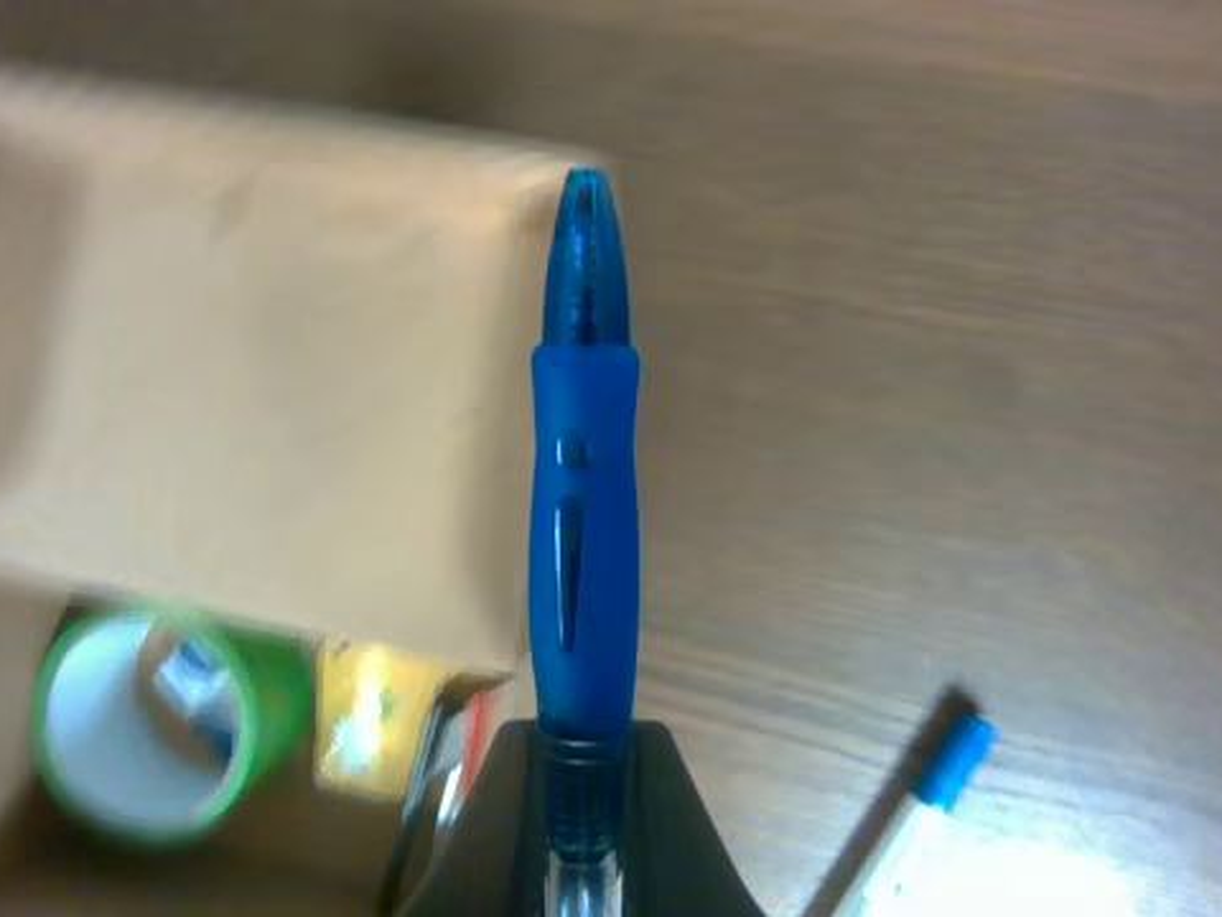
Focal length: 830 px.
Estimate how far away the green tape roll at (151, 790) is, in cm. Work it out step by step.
Physical size ≈ 9.2 cm
Opposite edges: (38, 692), (275, 761)
Size in the image = √((275 − 38)² + (761 − 692)²) = 247 px
Depth = focal length × physical size ÷ size in the image = 830 × 9.2 ÷ 247 = 30.9 cm
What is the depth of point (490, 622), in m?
0.240
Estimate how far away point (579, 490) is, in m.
0.080
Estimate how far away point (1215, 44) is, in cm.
30.3
